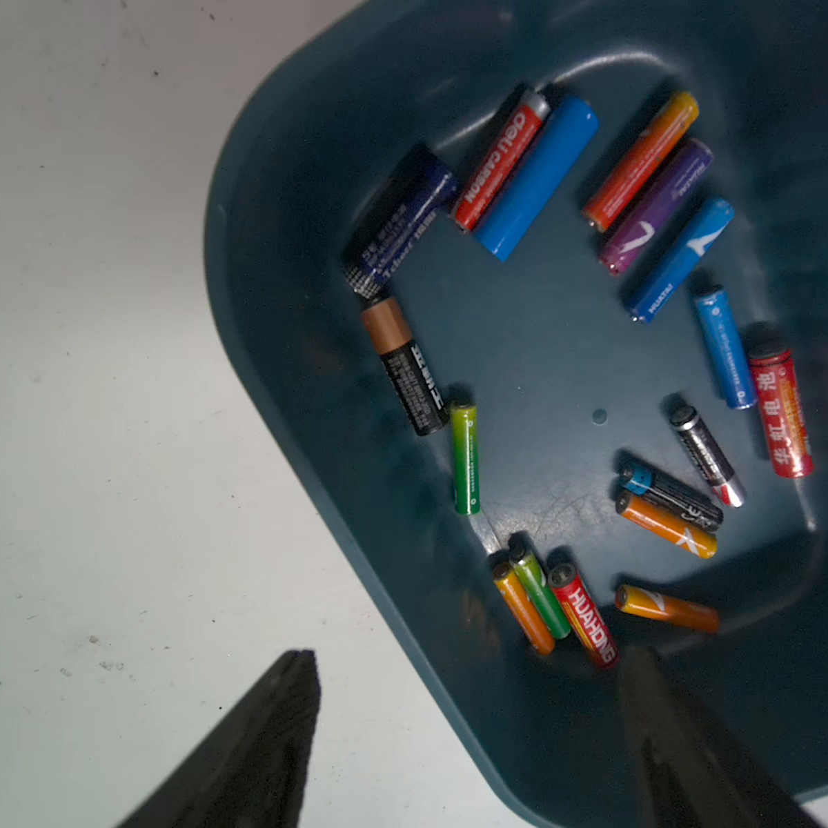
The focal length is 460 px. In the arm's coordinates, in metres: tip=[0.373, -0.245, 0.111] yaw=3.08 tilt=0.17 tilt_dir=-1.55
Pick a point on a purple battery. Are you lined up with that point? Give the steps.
Purple battery: pixel (667, 194)
Going straight down, the gripper lands at: (479, 474)
Offset right in the picture ≈ 0.060 m
Offset up in the picture ≈ 0.094 m
Picture right, in the arm's axes = (cos(yaw), sin(yaw)) = (cos(3.08), sin(3.08)) = (-0.998, 0.062)
Picture up, in the arm's axes = (-sin(yaw), cos(yaw)) = (-0.062, -0.998)
Move = offset right × picture right + offset up × picture up = 0.060 × (-0.998, 0.062) + 0.094 × (-0.062, -0.998) = (-0.066, -0.090) m
New position = tip + move = (0.373, -0.245) + (-0.066, -0.090) = (0.307, -0.335) m
Length of the move = √((-0.066)² + (-0.090)²) = 0.112 m
Lined up (within 0.02 m)? 0.112 ≥ 0.02, so no
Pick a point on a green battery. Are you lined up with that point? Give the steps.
Green battery: pixel (460, 412)
Going straight down, the gripper lands at: (479, 474)
Offset right in the picture ≈ -0.006 m
Offset up in the picture ≈ 0.024 m
Picture right, in the arm's axes = (cos(yaw), sin(yaw)) = (cos(3.08), sin(3.08)) = (-0.998, 0.062)
Picture up, in the arm's axes = (-sin(yaw), cos(yaw)) = (-0.062, -0.998)
Move = offset right × picture right + offset up × picture up = -0.006 × (-0.998, 0.062) + 0.024 × (-0.062, -0.998) = (0.005, -0.024) m
New position = tip + move = (0.373, -0.245) + (0.005, -0.024) = (0.378, -0.269) m
Length of the move = √(0.005² + (-0.024)²) = 0.025 m
Lined up (within 0.02 m)? 0.025 ≥ 0.02, so no
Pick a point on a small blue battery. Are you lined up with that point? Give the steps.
Small blue battery: pixel (570, 127)
Going straight down, the gripper lands at: (479, 474)
Offset right in the picture ≈ 0.028 m
Offset up in the picture ≈ 0.111 m
Picture right, in the arm's axes = (cos(yaw), sin(yaw)) = (cos(3.08), sin(3.08)) = (-0.998, 0.062)
Picture up, in the arm's axes = (-sin(yaw), cos(yaw)) = (-0.062, -0.998)
Move = offset right × picture right + offset up × picture up = 0.028 × (-0.998, 0.062) + 0.111 × (-0.062, -0.998) = (-0.035, -0.109) m
New position = tip + move = (0.373, -0.245) + (-0.035, -0.109) = (0.338, -0.354) m
Length of the move = √((-0.035)² + (-0.109)²) = 0.114 m
Lined up (within 0.02 m)? 0.114 ≥ 0.02, so no
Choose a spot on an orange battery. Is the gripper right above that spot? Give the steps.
Orange battery: pixel (676, 116)
Going straight down, the gripper lands at: (479, 474)
Offset right in the picture ≈ 0.060 m
Offset up in the picture ≈ 0.114 m
Picture right, in the arm's axes = (cos(yaw), sin(yaw)) = (cos(3.08), sin(3.08)) = (-0.998, 0.062)
Picture up, in the arm's axes = (-sin(yaw), cos(yaw)) = (-0.062, -0.998)
Move = offset right × picture right + offset up × picture up = 0.060 × (-0.998, 0.062) + 0.114 × (-0.062, -0.998) = (-0.067, -0.110) m
New position = tip + move = (0.373, -0.245) + (-0.067, -0.110) = (0.306, -0.355) m
Length of the move = √((-0.067)² + (-0.110)²) = 0.129 m
Lined up (within 0.02 m)? 0.129 ≥ 0.02, so no
